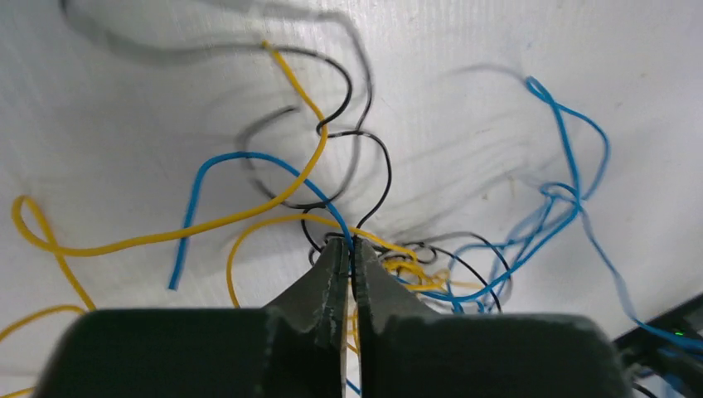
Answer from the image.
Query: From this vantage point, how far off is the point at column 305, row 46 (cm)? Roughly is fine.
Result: 11 centimetres.
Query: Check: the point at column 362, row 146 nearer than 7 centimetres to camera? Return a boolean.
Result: False
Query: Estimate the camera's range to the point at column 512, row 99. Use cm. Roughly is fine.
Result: 16 centimetres.
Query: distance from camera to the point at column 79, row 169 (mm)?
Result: 108 millimetres.
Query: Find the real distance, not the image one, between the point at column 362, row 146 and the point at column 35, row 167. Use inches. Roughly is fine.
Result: 4 inches.
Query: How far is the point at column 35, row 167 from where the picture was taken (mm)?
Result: 103 millimetres.
